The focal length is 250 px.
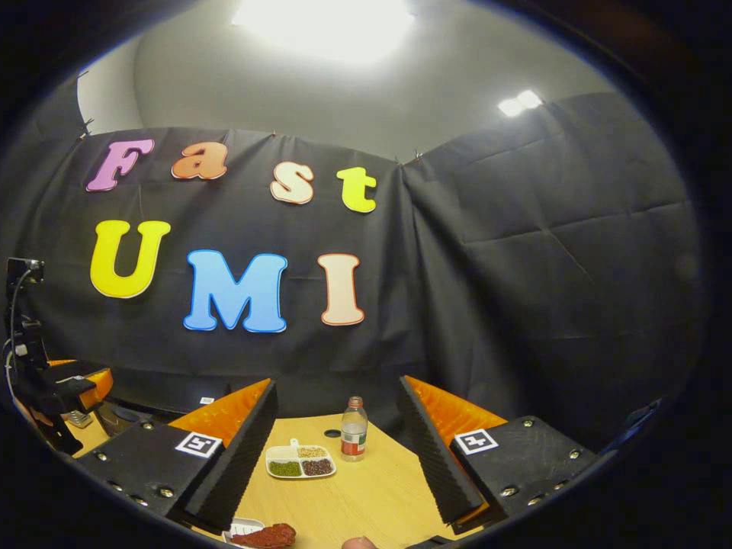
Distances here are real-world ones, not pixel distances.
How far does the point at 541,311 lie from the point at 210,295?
3.661 ft

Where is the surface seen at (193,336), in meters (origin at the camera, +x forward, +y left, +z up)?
(0.625, 0.548, -0.228)

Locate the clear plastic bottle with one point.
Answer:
(354,429)

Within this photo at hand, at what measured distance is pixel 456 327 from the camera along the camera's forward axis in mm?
894

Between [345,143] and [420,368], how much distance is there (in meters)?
1.287

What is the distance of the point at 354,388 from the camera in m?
0.808

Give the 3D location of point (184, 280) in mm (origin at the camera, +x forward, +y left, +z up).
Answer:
(642, 583, -21)

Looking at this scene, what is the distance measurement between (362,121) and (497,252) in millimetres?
1072

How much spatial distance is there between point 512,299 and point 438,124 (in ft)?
4.144

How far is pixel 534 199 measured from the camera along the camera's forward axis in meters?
0.734

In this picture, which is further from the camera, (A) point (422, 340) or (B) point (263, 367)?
(A) point (422, 340)

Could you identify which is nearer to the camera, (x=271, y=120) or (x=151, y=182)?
(x=151, y=182)

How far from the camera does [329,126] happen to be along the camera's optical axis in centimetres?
108.8

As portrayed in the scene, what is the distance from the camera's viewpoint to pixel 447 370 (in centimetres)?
86.3

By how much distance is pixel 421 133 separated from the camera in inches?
50.64

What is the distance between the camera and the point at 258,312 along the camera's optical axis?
0.730m

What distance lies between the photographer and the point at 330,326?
0.828 metres

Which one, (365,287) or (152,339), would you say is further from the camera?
(365,287)
